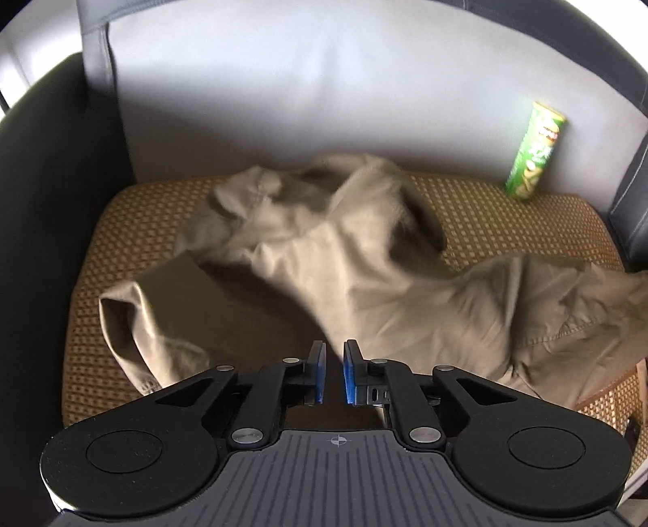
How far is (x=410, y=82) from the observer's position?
40.0 cm

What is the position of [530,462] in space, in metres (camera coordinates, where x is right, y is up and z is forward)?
(0.041, -0.039, 0.043)

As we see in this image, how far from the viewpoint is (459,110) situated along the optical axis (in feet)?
1.47

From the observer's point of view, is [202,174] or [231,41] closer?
[231,41]

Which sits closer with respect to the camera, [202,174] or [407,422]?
[407,422]

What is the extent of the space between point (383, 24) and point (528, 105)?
1.118 feet

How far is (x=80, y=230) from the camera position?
1.130ft

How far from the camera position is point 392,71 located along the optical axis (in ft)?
1.26

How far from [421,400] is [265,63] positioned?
1.467ft

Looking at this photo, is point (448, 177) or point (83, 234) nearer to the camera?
point (83, 234)

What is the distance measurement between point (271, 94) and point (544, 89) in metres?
0.53

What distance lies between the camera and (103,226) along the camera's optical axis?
38.3cm

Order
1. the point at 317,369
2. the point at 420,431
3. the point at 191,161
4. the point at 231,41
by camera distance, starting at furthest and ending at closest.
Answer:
the point at 191,161
the point at 231,41
the point at 317,369
the point at 420,431

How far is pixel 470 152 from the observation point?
1.722 ft

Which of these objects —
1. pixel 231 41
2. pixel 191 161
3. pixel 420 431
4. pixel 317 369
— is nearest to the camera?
pixel 420 431

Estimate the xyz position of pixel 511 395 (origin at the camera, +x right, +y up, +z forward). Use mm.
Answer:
(51, -34, 69)

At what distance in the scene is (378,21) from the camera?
31.2 cm

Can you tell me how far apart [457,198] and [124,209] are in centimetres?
60.8

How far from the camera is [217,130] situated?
16.32 inches

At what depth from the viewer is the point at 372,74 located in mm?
384

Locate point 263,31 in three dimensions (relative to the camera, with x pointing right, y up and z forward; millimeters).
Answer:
(-93, 332, 302)

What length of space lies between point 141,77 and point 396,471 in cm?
50.9

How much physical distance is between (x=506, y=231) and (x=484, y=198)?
3.35 inches
